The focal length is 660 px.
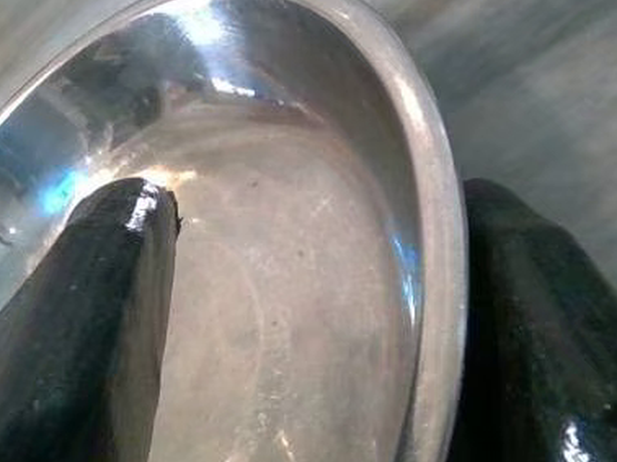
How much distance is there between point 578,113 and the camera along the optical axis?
9.6 centimetres

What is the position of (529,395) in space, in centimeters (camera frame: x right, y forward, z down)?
(2.1, 6.6, 1.6)

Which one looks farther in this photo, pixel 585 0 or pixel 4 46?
pixel 4 46

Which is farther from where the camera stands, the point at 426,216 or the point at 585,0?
the point at 585,0

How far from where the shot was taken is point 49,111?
18.1 cm

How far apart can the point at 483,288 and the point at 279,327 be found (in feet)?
0.192

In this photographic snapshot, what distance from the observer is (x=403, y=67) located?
10.2cm

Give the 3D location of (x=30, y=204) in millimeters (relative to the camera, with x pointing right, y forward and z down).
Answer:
(-83, 192, -8)

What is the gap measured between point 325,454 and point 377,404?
1.3cm

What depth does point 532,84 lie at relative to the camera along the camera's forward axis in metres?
0.103

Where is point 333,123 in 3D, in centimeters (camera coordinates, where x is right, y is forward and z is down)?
(0.5, 13.9, -2.3)

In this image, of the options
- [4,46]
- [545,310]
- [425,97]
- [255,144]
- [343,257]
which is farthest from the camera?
[4,46]

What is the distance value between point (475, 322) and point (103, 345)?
43mm

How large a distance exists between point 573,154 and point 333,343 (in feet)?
0.175

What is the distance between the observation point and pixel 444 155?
8.9 cm

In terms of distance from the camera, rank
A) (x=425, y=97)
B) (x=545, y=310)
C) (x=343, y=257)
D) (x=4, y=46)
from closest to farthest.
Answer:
1. (x=545, y=310)
2. (x=425, y=97)
3. (x=343, y=257)
4. (x=4, y=46)

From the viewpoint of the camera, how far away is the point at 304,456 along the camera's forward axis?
0.382ft

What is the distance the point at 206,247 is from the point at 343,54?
5.7 centimetres

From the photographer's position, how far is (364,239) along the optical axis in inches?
4.99

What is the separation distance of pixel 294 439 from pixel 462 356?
0.059 meters

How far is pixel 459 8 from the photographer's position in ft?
0.391

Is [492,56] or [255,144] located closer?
[492,56]

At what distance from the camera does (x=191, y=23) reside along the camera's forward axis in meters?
0.158
